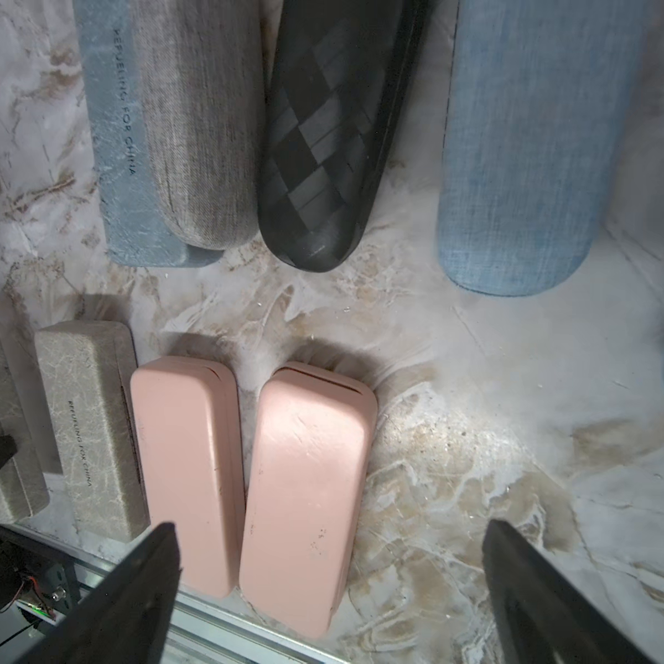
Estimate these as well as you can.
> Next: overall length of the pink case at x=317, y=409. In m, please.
A ruler laid along the pink case at x=317, y=409 would read about 0.16 m.
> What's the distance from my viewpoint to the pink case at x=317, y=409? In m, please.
The pink case at x=317, y=409 sits 0.20 m from the camera.
